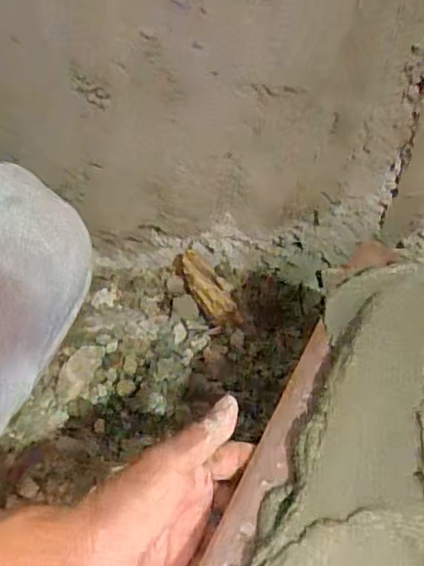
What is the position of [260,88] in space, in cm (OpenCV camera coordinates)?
(4.6, -18.3, 53.1)

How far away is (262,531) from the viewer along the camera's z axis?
0.321 meters

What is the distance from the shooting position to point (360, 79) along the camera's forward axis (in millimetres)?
517

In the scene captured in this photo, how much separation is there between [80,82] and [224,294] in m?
0.302

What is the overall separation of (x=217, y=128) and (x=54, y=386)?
0.329 metres

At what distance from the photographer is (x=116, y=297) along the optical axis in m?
0.727

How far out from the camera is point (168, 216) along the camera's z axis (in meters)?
0.658

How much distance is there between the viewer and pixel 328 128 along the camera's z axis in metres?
0.568

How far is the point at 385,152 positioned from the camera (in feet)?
1.952

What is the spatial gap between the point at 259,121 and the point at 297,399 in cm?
30.2

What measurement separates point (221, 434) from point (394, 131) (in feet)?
1.242

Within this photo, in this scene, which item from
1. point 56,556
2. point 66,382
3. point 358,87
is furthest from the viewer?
point 66,382

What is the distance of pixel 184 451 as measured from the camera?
32.2cm

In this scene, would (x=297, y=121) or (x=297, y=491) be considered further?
(x=297, y=121)

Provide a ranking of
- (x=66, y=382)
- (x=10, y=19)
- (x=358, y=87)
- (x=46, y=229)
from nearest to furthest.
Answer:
(x=46, y=229) → (x=10, y=19) → (x=358, y=87) → (x=66, y=382)

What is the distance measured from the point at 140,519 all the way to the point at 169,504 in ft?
0.062

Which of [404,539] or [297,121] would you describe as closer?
[404,539]

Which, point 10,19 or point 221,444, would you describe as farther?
point 10,19

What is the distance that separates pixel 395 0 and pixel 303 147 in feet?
0.554

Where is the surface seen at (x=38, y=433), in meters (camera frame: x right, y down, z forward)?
(-0.183, 0.159, 0.590)

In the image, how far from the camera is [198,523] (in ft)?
1.179

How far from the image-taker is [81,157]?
576 mm

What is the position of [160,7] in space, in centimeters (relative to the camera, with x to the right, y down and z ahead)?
(-4.1, -22.2, 45.7)
